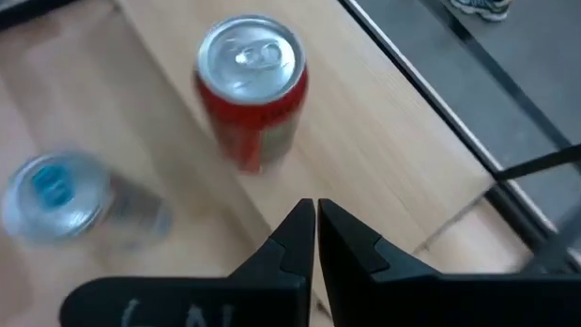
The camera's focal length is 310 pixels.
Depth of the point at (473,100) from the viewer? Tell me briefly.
Somewhere near 135.4 cm.
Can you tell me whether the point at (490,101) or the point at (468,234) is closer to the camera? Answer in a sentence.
The nearer one is the point at (468,234).
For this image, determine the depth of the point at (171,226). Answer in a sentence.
That's 28.4 cm.
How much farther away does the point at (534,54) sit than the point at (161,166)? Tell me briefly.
Roughly 116.2 cm farther from the camera.
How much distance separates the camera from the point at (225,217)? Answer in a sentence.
That's 29.5 cm.
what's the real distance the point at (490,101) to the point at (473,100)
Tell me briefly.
About 8.2 cm apart.
